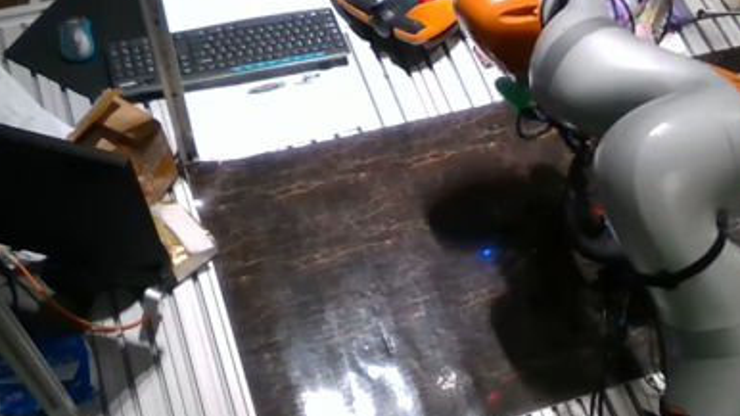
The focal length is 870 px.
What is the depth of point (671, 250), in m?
0.898
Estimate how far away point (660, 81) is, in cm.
97.5
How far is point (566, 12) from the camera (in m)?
1.067
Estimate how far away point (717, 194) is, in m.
0.894
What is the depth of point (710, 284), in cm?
90.9
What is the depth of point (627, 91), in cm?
99.3
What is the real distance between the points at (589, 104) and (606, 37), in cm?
8.0
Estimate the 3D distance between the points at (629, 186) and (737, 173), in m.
0.113
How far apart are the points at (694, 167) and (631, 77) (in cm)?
17.0
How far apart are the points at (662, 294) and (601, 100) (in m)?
0.238
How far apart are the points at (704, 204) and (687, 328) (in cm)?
14.1
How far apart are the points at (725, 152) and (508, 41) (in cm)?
40.1
